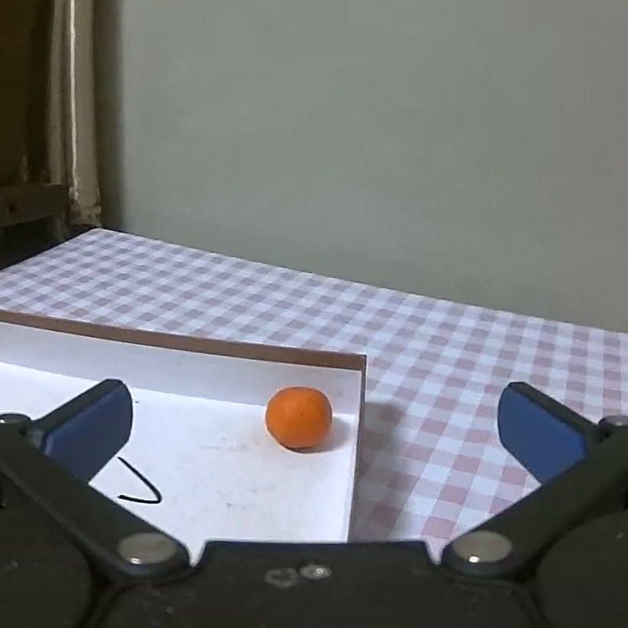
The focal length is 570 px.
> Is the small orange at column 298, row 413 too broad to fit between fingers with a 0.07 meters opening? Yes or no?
no
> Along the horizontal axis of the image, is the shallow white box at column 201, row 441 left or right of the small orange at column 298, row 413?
left
